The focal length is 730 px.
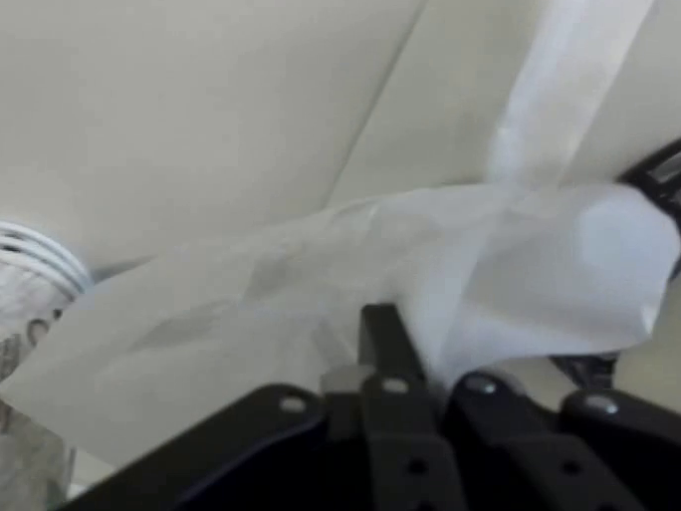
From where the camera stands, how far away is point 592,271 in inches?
6.71

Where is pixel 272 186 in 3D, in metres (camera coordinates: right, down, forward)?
(-0.027, -0.027, 0.289)

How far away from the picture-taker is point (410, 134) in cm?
28.1

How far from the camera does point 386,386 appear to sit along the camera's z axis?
128 millimetres

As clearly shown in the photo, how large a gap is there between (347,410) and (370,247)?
2.09 inches

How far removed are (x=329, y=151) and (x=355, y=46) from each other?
0.138 ft

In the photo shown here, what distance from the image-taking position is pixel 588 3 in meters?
0.27

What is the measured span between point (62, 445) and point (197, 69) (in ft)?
0.44

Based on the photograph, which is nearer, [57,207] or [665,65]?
[57,207]

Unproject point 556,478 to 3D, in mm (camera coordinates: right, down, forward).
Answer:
(28, 29, 98)

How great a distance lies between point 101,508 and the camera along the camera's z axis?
9.1 cm

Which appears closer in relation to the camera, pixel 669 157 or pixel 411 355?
pixel 411 355

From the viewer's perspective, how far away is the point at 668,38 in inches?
11.91

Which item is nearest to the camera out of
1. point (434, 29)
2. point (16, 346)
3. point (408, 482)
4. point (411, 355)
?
point (408, 482)

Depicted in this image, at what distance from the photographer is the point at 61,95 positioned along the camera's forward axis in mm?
243

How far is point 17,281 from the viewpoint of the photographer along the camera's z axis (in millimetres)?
246

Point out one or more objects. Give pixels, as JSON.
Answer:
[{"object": "napkin", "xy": [255, 321]}]

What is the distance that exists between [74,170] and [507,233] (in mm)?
165
